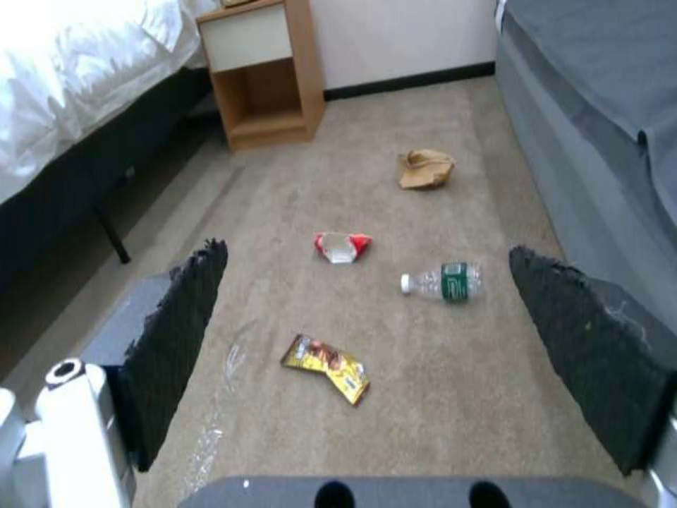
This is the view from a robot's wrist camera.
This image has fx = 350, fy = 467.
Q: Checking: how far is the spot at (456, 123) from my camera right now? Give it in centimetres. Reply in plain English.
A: The spot at (456, 123) has a depth from the camera of 136.8 cm.
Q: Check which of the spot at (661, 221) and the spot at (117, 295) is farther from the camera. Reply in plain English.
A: Of the spot at (661, 221) and the spot at (117, 295), the one with the larger depth is the spot at (117, 295).
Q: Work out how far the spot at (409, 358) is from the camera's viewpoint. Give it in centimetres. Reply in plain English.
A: In this image, the depth of the spot at (409, 358) is roughly 70.6 cm.
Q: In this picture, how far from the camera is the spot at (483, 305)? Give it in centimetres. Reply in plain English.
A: In this image, the depth of the spot at (483, 305) is roughly 75.4 cm.
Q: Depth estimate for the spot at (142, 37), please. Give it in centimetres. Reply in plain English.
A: The spot at (142, 37) is at a depth of 115.8 cm.
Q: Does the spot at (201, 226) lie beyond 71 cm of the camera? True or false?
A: True
